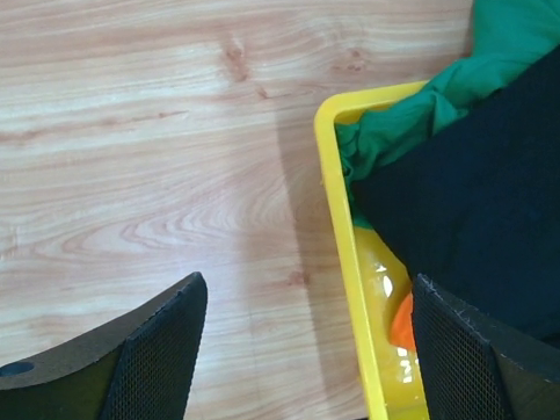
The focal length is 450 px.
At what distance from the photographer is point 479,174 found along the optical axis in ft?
0.988

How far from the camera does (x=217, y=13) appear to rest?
345 millimetres

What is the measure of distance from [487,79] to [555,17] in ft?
0.292

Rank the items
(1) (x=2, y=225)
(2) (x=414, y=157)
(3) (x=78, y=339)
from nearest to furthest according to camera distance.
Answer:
(3) (x=78, y=339) < (2) (x=414, y=157) < (1) (x=2, y=225)

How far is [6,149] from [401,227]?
0.287 meters

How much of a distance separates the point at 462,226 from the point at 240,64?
0.200m

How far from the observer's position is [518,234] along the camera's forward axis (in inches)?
11.98

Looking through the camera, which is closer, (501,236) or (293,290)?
(501,236)

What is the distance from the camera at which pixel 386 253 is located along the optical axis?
0.345m

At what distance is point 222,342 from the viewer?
33.8cm

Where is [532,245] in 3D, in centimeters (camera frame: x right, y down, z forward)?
(17.8, 2.5, 30.5)

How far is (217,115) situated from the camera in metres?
0.343

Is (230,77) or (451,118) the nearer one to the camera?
(451,118)

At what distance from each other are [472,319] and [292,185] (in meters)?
0.247

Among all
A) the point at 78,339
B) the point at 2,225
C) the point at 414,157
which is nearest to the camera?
the point at 78,339

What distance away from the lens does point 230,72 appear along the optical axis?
344 mm

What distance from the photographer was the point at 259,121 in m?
0.344

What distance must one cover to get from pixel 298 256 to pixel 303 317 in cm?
4.6

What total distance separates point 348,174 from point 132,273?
0.172 m

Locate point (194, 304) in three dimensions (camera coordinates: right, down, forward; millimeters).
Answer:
(-25, 28, 135)

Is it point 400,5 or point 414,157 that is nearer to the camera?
point 414,157

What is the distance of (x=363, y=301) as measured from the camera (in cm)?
28.7

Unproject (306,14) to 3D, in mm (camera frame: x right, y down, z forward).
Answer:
(21, -148, 348)
